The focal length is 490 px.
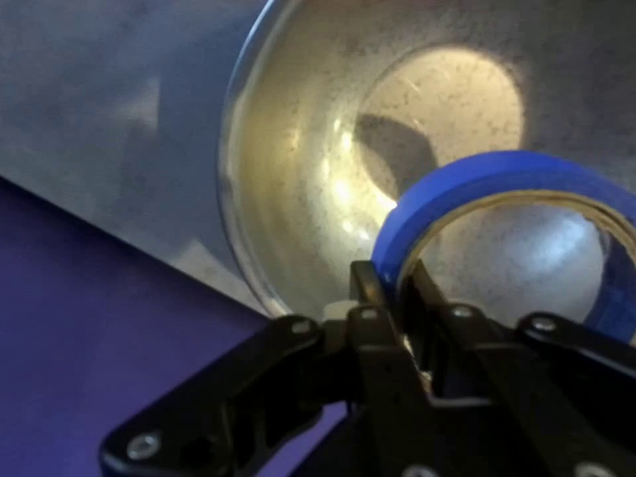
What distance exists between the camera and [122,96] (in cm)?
23.2

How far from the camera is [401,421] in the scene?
0.08m

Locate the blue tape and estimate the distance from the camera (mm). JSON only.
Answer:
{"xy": [489, 169], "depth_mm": 147}

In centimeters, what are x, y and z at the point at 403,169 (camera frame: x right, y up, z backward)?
(4.3, 3.5, -25.1)

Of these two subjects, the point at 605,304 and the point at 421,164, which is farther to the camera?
the point at 421,164

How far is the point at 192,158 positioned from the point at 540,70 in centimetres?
17.4

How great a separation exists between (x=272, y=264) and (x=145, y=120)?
3.84 inches

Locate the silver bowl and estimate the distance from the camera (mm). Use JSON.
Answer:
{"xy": [284, 152], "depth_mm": 230}

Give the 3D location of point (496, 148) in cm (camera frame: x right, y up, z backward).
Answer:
(8.9, 4.5, -24.7)

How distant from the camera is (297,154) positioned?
0.771 ft

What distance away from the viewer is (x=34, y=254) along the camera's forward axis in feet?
0.81

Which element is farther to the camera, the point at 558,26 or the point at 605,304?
the point at 558,26

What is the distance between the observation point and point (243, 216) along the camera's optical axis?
8.15 inches

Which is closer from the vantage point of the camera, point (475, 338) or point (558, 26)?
point (475, 338)

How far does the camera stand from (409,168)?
9.88 inches

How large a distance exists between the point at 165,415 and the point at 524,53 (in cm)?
22.2

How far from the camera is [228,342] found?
286 mm

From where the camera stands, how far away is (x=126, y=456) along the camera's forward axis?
0.08m

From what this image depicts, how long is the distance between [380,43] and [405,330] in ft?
0.44
